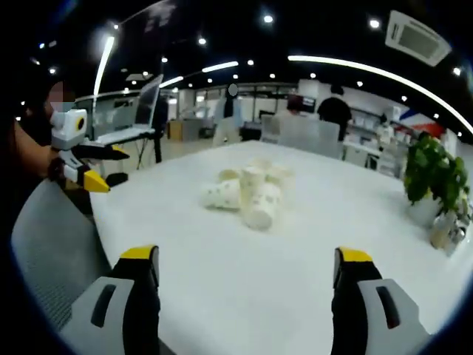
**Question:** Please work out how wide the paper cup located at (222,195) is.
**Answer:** Roughly 0.057 m

